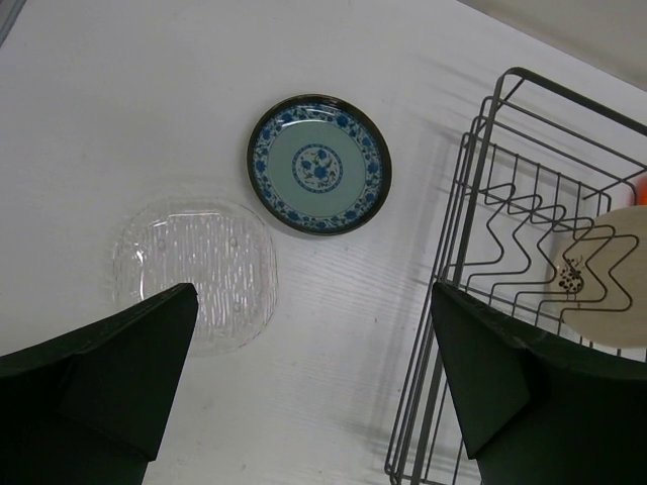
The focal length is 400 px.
**Question:** Suppose a half-photo thumbnail must include the part of the dish rack @ x=536, y=176. Which half, right or left, should it show?
[A] left [B] right
**Answer:** [B] right

**Question:** Which side of the photo is the dish rack @ x=536, y=176 on, right or left?
[A] left [B] right
**Answer:** [B] right

